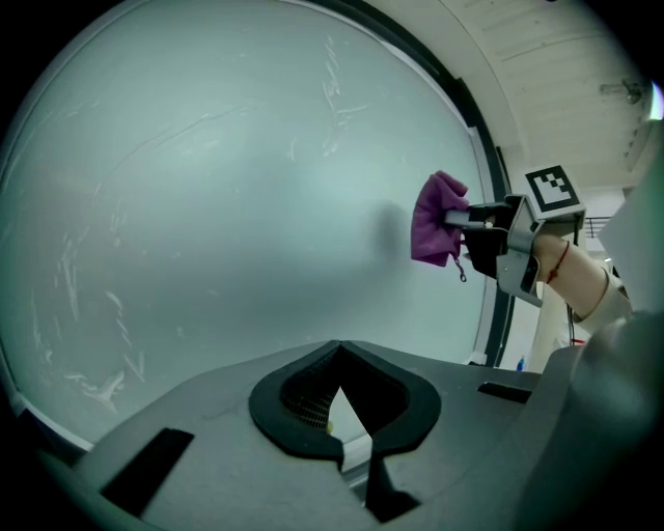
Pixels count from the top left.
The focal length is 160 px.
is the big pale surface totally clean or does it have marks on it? it has whitish streaks and smudges on it.
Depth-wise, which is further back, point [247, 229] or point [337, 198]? Point [337, 198] is the farther one.
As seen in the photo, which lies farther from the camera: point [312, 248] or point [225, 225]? point [312, 248]
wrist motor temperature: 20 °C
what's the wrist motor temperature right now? the wrist motor is at 20 °C.
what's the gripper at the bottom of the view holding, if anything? nothing that i can see
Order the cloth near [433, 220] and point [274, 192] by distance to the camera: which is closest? Point [274, 192] is closest.
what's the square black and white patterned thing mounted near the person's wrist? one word marker
